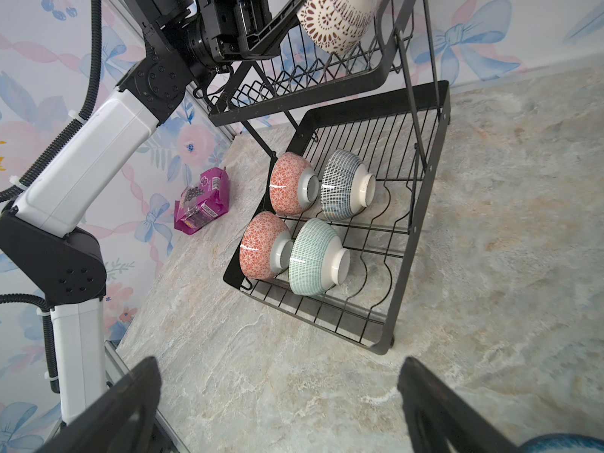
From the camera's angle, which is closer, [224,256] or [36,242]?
[36,242]

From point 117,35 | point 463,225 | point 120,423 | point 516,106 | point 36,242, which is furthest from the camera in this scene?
point 117,35

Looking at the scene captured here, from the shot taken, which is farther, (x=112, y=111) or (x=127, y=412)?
(x=112, y=111)

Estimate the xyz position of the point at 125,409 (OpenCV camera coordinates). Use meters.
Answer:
(-0.047, 0.045, 0.064)

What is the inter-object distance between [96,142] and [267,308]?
345 millimetres

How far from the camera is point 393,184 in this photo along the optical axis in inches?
18.10

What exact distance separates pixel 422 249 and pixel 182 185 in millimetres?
725

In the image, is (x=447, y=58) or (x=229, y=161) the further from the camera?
(x=229, y=161)

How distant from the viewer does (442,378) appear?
30.6 cm

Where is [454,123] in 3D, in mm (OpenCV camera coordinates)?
(268, -171, 474)

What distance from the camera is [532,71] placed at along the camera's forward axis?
453 millimetres

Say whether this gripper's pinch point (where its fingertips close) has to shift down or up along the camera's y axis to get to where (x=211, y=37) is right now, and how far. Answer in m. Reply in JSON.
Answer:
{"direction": "up", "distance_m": 0.244}

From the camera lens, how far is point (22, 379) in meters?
0.528

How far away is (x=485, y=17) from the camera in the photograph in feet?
1.412

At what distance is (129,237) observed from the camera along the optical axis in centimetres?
68.8

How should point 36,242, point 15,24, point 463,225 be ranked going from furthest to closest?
point 15,24
point 463,225
point 36,242

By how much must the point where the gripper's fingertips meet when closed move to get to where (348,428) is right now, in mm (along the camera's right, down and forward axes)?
(64, 185, 227)

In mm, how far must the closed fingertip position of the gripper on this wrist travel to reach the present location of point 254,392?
368

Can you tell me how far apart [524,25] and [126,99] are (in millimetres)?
585

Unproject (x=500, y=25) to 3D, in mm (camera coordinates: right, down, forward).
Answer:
(314, -298, 432)

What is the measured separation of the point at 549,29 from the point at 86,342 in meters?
0.795

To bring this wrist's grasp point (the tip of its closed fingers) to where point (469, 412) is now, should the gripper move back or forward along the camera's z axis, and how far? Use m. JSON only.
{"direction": "back", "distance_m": 0.022}

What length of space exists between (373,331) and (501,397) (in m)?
0.137

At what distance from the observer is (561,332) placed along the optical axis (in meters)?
0.284

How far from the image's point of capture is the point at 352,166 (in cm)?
38.9

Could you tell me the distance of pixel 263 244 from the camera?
0.399 m

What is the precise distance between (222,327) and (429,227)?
409 millimetres
